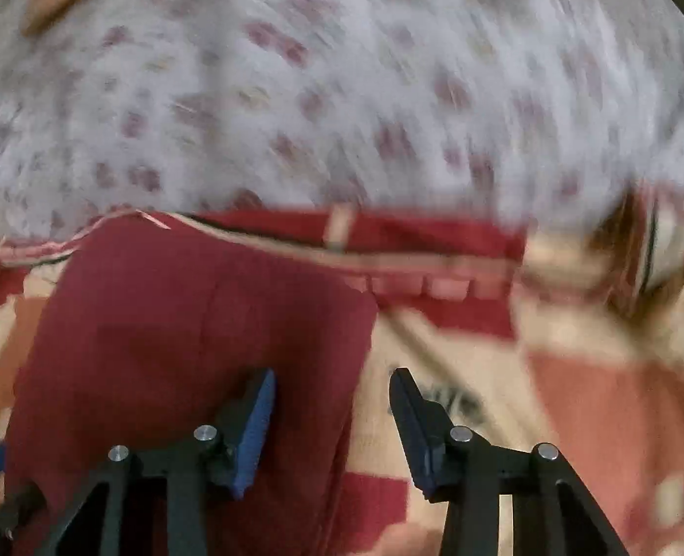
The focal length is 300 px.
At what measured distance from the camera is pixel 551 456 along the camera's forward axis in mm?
57

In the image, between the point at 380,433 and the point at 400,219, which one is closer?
the point at 380,433

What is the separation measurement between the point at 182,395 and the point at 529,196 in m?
0.254

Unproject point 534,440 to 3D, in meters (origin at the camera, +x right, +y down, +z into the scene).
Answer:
(0.104, 0.083, 0.119)

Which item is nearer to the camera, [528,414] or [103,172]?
[528,414]

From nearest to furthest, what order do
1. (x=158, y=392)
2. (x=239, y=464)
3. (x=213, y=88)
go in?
(x=239, y=464) < (x=158, y=392) < (x=213, y=88)

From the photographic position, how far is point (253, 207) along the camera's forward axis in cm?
21.6

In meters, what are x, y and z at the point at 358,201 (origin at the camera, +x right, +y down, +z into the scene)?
(0.012, -0.055, 0.211)

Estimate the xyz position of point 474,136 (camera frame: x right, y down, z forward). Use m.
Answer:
(0.095, -0.102, 0.186)

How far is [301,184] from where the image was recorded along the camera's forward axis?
0.683 feet

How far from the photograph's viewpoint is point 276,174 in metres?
0.206

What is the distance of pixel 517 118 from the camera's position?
17.7cm

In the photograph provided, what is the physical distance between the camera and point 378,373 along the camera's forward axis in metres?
0.157

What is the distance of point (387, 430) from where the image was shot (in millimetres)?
135

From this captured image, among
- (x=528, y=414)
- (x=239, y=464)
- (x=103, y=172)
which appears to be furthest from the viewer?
(x=103, y=172)

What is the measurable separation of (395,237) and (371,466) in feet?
0.461

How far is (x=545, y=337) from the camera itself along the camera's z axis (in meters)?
0.174

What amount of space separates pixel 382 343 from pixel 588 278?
189 millimetres

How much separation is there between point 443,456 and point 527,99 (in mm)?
243

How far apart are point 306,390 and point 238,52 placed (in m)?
0.231

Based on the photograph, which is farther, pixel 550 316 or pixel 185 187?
pixel 185 187

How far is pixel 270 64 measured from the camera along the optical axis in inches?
6.92

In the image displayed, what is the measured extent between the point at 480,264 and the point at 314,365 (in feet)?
0.496
